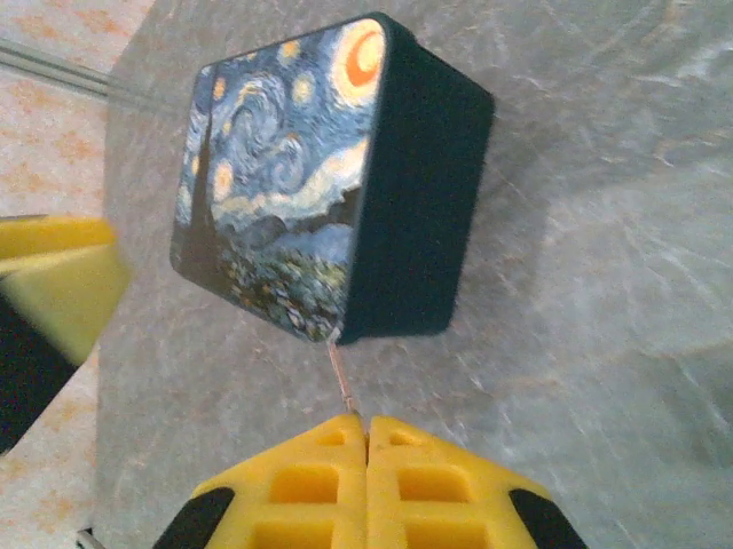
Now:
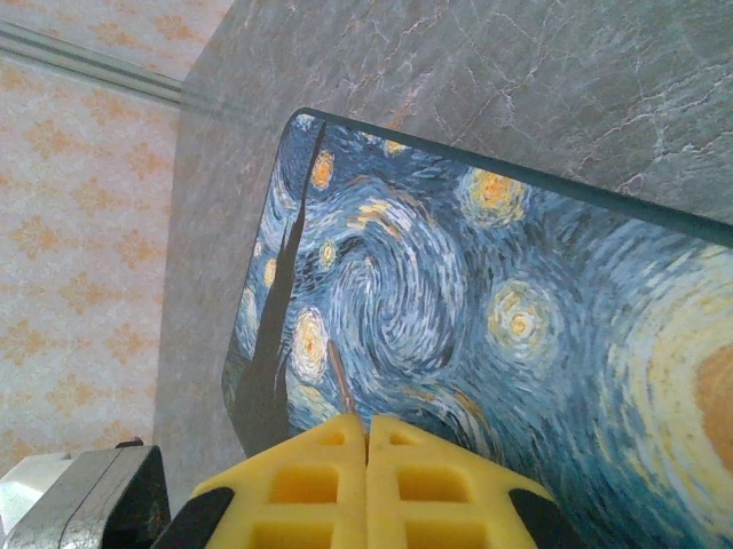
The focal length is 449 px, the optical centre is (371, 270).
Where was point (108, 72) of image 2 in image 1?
[32, 64]
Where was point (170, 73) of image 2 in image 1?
[95, 66]
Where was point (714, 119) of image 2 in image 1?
[447, 31]
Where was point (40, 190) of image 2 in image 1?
out of view
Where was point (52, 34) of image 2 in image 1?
out of view
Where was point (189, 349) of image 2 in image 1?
[132, 300]
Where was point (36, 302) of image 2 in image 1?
out of view
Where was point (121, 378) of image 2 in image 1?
hidden
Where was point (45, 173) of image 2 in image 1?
out of view
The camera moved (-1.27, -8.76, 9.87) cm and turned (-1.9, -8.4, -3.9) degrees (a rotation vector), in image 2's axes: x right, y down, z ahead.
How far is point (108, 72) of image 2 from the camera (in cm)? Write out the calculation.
Same point in image 1: (32, 64)
Lens distortion: small
With the camera's turn undone = (32, 64) rotated by (1.9, 8.4, 3.9) degrees = (135, 46)
Parallax in x = 135 - 108 = 27 px
Pixels from centre = 135 - 371 = -236 px
Depth = (focal length * move right - pixels from centre * move ahead) / parallax = (449 * (-1.27) - (-236) * 9.87) / 27 = (-570.23 - (-2329.32)) / 27 = 1759.09 / 27 = 65.2 cm
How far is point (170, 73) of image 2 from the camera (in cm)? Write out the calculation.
Same point in image 1: (95, 66)
Lens distortion: small
With the camera's turn undone = (95, 66) rotated by (1.9, 8.4, 3.9) degrees = (189, 48)
Parallax in y = 48 - 73 = -25 px
Pixels from centre = 48 - 270 = -222 px
Depth = (focal length * move down - pixels from centre * move ahead) / parallax = (449 * (-8.76) - (-222) * 9.87) / (-25) = (-3933.24 - (-2191.14)) / (-25) = -1742.1 / (-25) = 69.7 cm
